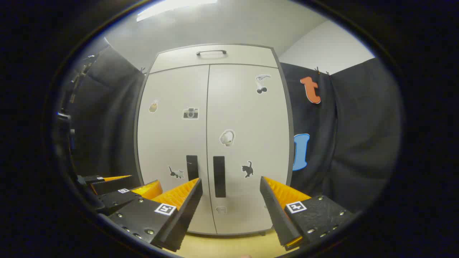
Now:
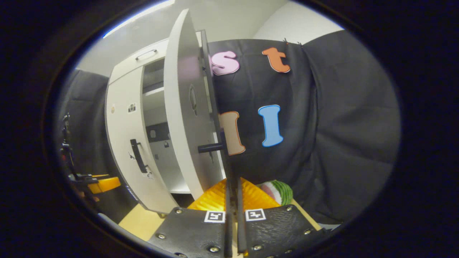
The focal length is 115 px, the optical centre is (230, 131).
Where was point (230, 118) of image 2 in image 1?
hidden
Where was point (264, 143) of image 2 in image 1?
[293, 167]
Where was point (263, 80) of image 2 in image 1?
[299, 110]
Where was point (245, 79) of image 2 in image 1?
hidden
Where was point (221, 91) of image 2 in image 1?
hidden
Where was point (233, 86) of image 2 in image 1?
hidden
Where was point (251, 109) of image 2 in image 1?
hidden
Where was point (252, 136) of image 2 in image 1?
hidden
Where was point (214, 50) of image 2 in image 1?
hidden
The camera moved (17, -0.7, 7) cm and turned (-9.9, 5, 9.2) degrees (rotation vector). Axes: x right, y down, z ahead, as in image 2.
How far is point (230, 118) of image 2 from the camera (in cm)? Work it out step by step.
In image 1: hidden, so can't triangulate
Depth by eye ≈ 59.1 cm
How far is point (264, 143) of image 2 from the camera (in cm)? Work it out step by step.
In image 1: (293, 167)
Lens distortion: too large to triangulate
Depth by eye ≈ 64.6 cm
